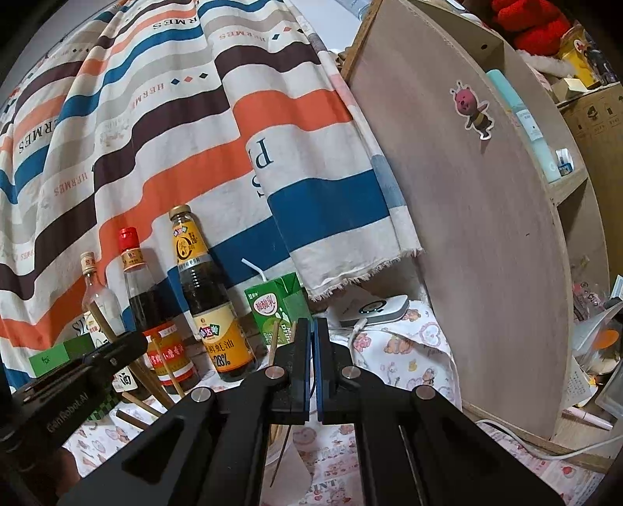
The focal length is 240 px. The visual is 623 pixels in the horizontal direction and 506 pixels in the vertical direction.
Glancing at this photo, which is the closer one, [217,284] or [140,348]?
[140,348]

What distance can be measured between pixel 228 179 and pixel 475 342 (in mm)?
393

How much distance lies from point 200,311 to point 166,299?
12.3cm

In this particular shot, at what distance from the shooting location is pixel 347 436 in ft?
0.899

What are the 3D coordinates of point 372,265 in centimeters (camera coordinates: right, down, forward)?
(6.8, 0.3, 26.2)

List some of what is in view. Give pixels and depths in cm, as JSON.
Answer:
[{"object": "wooden shelf panel", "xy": [467, 234], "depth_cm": 19.2}, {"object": "fork", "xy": [282, 455], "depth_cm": 18.2}]

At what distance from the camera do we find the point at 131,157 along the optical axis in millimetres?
307

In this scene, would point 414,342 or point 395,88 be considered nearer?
point 395,88

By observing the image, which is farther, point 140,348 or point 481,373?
point 481,373

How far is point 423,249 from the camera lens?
10.52 inches

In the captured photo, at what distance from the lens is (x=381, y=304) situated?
1.056 ft

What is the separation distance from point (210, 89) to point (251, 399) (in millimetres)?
460

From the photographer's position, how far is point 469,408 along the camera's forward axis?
9.35 inches

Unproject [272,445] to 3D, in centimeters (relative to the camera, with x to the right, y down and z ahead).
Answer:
(-3.8, 18.0, 18.3)

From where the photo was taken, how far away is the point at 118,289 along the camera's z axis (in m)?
0.290

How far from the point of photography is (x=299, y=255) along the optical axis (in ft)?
0.796

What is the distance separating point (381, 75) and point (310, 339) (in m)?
0.274

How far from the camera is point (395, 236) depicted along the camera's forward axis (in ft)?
0.920
